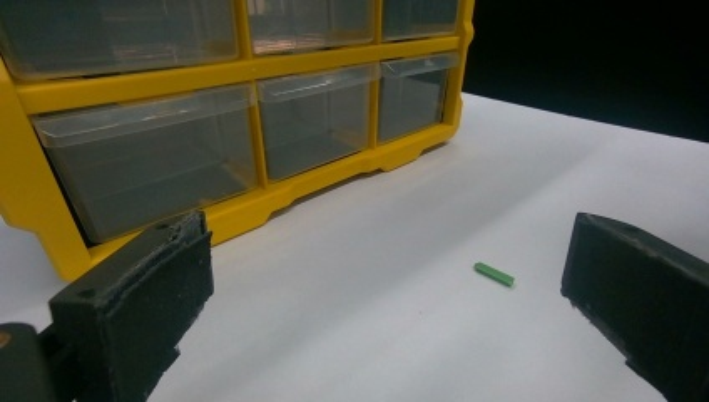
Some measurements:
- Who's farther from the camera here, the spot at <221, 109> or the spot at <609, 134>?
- The spot at <609, 134>.
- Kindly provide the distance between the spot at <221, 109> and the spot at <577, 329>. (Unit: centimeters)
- Roughly 24.9 cm.
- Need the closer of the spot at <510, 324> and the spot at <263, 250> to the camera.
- The spot at <510, 324>.
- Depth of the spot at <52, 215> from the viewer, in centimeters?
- Roughly 18.8 cm.
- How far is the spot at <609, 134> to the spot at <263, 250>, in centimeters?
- Roughly 47.2 cm.
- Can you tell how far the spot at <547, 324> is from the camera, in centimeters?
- Roughly 20.9 cm.
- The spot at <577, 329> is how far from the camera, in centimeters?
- Roughly 20.6 cm.
